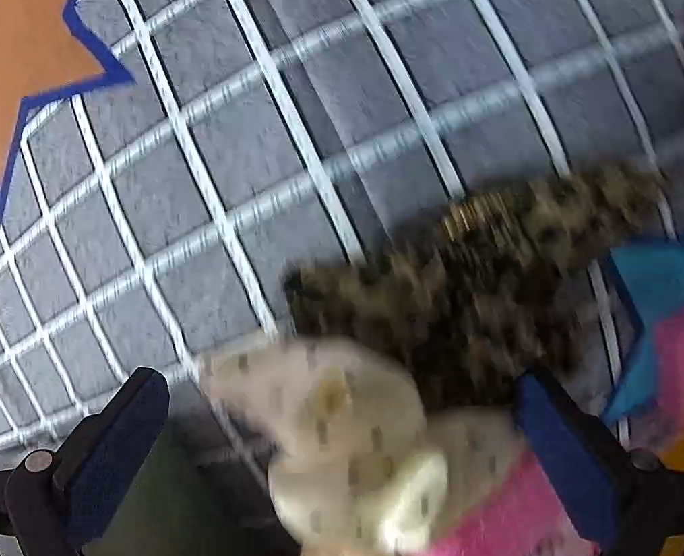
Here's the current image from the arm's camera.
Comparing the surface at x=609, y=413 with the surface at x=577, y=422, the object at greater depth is the surface at x=609, y=413.
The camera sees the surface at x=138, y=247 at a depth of 14.0 centimeters.
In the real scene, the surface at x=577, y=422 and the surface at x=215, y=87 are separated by 14.3 centimeters, point to point.
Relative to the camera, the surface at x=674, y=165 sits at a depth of 11.4 centimeters.
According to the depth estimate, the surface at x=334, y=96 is 12.2 centimeters from the camera.
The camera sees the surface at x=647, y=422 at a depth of 13.7 centimeters.
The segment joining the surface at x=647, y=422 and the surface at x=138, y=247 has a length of 22.2 centimeters.
